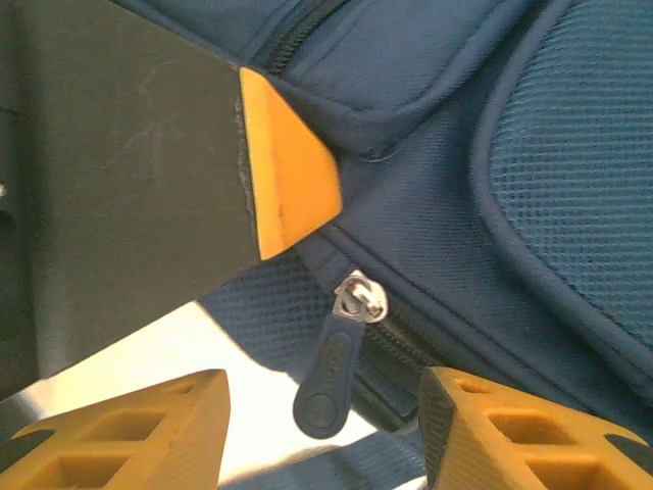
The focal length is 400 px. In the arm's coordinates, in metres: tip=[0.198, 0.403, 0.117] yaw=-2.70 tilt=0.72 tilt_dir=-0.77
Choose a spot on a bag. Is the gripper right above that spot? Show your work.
Bag: pixel (486, 125)
Where the gripper would land: (335, 383)
Gap right in the image ≈ 0.040 m
Gap up in the image ≈ 0.064 m
Image right, in the arm's axes = (cos(yaw), sin(yaw)) = (cos(-2.70), sin(-2.70)) = (-0.904, -0.427)
Image up, in the arm's axes = (-sin(yaw), cos(yaw)) = (0.427, -0.904)
Move = gap right * image right + gap up * image up = 0.040 * (-0.904, -0.427) + 0.064 * (0.427, -0.904) = (-0.009, -0.075) m
Target = tip + move = (0.198, 0.403) + (-0.009, -0.075) = (0.189, 0.328) m
Distance to move = sqrt((-0.009)^2 + (-0.075)^2) = 0.076 m
Lined up (within 0.02 m)? 0.076 >= 0.02, so no
